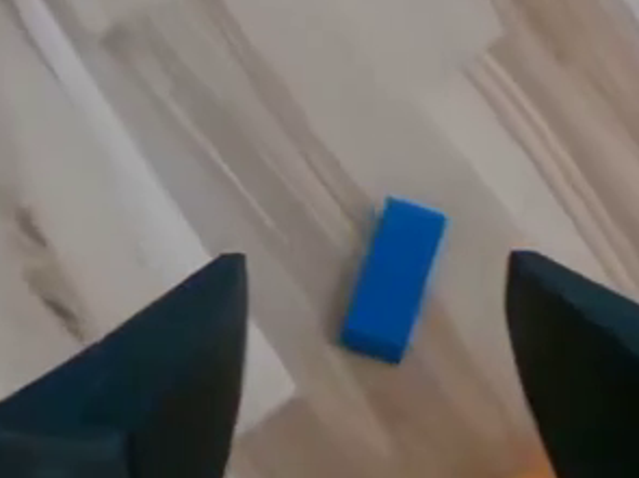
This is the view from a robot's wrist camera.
In this image, the depth of the small blue eraser is roughly 221 millimetres.
The maximum extent of the small blue eraser is roughly 50 millimetres.
Measured across, the small blue eraser comes to 21 millimetres.
